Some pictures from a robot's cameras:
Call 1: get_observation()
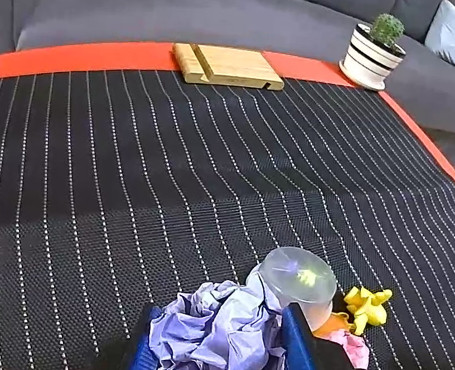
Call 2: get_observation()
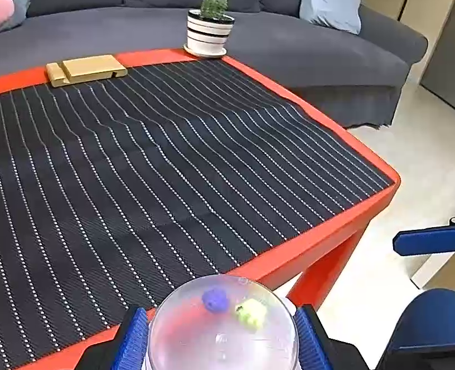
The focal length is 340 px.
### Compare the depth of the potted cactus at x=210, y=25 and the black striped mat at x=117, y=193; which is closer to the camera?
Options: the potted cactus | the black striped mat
the black striped mat

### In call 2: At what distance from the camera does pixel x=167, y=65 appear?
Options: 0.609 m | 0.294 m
0.609 m

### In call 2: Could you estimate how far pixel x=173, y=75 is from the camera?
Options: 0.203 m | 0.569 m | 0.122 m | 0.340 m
0.569 m

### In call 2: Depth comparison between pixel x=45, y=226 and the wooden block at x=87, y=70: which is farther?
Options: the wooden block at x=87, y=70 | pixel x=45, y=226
the wooden block at x=87, y=70

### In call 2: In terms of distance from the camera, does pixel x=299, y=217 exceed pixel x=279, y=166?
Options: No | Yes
No

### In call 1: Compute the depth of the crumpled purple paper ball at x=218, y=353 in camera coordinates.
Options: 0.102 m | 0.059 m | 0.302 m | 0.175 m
0.102 m

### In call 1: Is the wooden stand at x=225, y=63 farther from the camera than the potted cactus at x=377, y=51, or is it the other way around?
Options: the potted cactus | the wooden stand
the potted cactus

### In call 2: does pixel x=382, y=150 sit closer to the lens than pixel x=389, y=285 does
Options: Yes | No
No

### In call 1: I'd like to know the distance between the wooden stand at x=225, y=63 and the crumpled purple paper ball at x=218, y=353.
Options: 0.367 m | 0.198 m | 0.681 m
0.367 m

